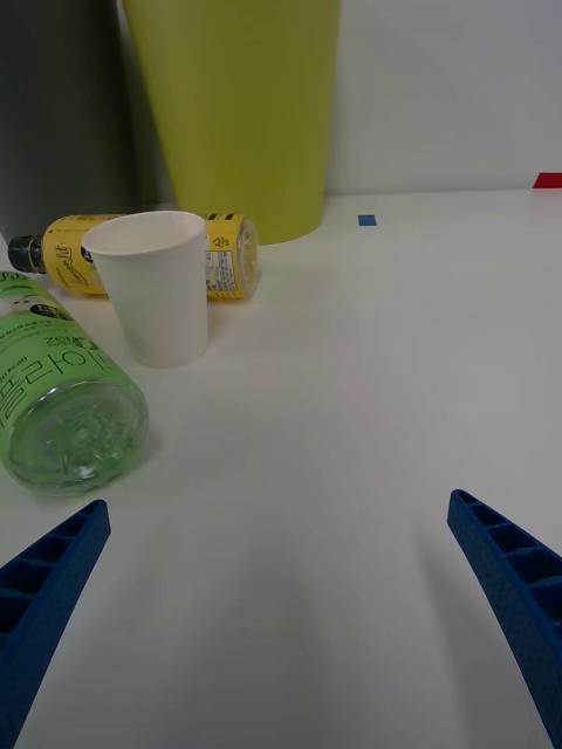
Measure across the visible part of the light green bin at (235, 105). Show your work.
Physical size ≈ 16.7 cm
Edge pixels: (155, 122), (330, 122)
Size in the image = 330 - 155 = 175 px
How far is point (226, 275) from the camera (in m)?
0.338
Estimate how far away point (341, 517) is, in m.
0.200
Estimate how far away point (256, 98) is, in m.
0.383
